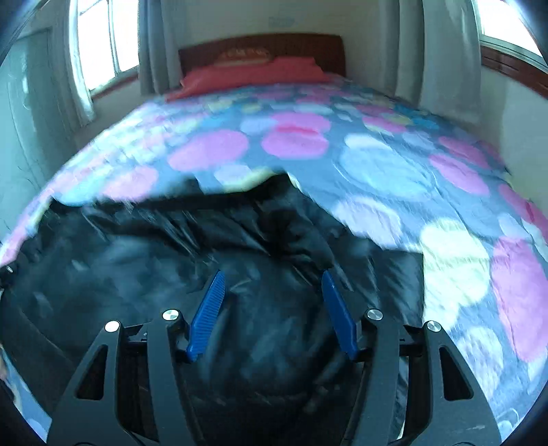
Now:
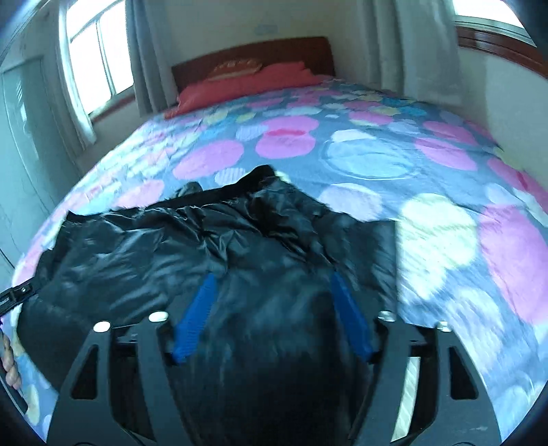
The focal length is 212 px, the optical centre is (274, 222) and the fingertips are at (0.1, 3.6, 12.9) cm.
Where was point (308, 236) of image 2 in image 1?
[324, 258]
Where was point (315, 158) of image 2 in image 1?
[329, 163]
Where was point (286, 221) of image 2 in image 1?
[299, 240]
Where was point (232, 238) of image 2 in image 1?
[235, 261]
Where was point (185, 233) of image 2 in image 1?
[179, 254]
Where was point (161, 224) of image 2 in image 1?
[152, 237]
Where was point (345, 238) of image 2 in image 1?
[369, 267]
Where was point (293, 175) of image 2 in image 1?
[305, 181]
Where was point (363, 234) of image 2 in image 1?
[387, 264]
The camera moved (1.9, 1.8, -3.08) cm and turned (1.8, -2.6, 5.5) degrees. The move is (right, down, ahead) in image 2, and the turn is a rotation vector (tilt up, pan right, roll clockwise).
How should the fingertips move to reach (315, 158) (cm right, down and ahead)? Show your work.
In image 1: (329, 163)
Lens distortion: small
Without the rotation = (329, 163) rotated by (-1.8, 2.6, -5.5) degrees = (333, 164)
Parallax in x = 333 − 315 = 18 px
Pixels from centre = 333 − 274 = 59 px
Depth = (focal length × move right − pixels from centre × move ahead) / parallax = (212 × 1.9 − 59 × (-3.08)) / 18 = (402.8 − (-181.72)) / 18 = 584.52 / 18 = 32.5 cm
Right of the camera ≈ 6.6 cm
Down from the camera ≈ -10.3 cm
From the fingertips = (right, down, depth) − fingertips = (6.6, -10.3, 32.5) − (0.1, 3.6, 12.9) = (6.5, -13.9, 19.6) cm
Between the fingers? no
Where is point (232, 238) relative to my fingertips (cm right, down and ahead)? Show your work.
In image 1: (235, 261)
Lens distortion: small
Without the rotation = (235, 261) rotated by (-1.8, 2.6, -5.5) degrees = (249, 271)
Parallax in y = 271 − 238 = 33 px
Pixels from centre = 271 − 222 = 49 px
Depth = (focal length × move down − pixels from centre × move ahead) / parallax = (212 × 1.8 − 49 × (-3.08)) / 33 = (381.6 − (-150.92)) / 33 = 532.52 / 33 = 16.1 cm
Right of the camera = (x − centre x) × depth / focal length = (232 − 274) × 16.1 / 212 = -3.2 cm
Down from the camera = (y − centre y) × depth / focal length = (238 − 222) × 16.1 / 212 = 1.2 cm
From the fingertips = (right, down, depth) − fingertips = (-3.2, 1.2, 16.1) − (0.1, 3.6, 12.9) = (-3.3, -2.4, 3.2) cm
Between the fingers? no
